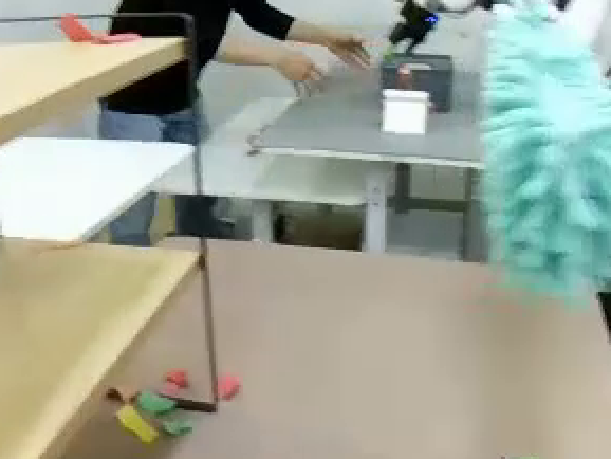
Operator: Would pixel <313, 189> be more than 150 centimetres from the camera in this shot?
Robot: yes
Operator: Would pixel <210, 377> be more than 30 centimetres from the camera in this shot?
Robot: yes
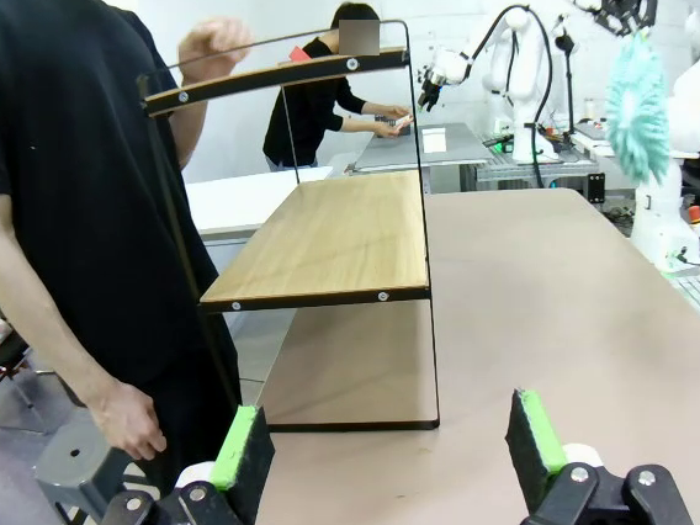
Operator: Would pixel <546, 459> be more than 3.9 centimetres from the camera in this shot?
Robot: yes
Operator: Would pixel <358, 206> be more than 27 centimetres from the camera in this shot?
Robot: yes
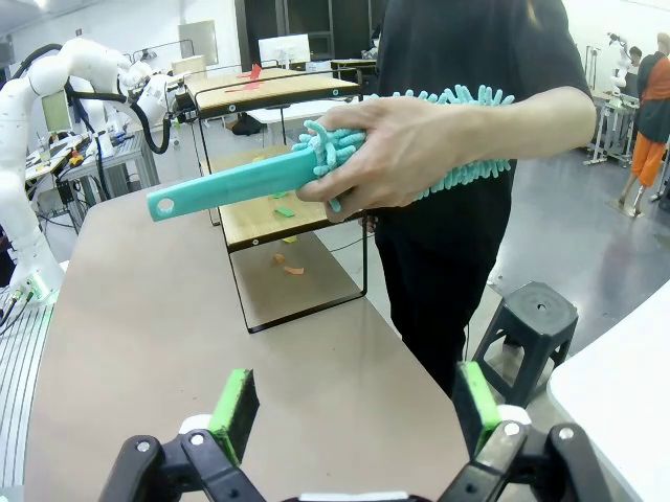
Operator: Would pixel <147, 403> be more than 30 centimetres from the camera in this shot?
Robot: yes
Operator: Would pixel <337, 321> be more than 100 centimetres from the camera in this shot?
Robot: no
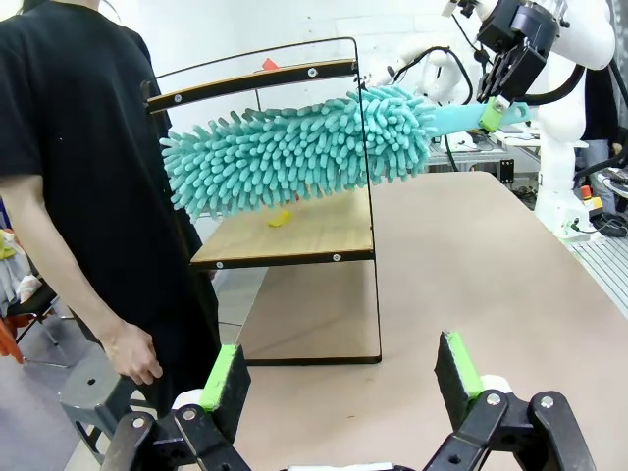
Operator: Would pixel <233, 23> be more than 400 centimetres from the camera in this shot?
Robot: no
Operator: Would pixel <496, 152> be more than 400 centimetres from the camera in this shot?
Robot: no
